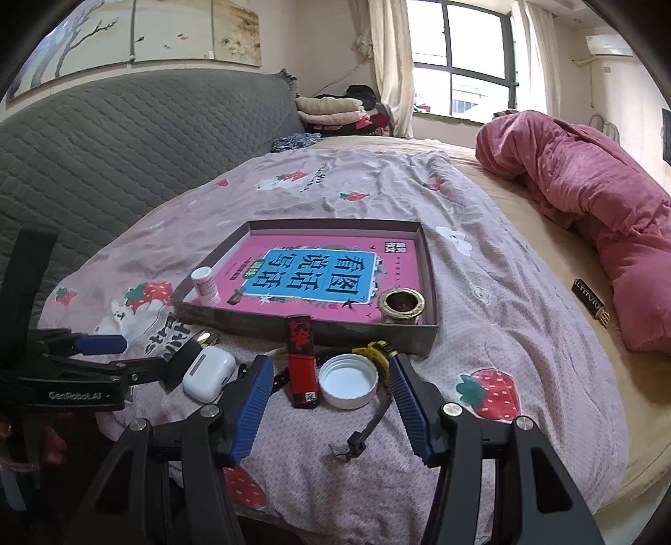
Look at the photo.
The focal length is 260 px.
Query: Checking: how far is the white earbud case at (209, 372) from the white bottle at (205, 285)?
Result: 0.110 m
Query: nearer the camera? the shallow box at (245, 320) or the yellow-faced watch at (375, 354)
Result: the yellow-faced watch
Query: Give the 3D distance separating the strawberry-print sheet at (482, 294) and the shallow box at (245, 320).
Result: 0.289 m
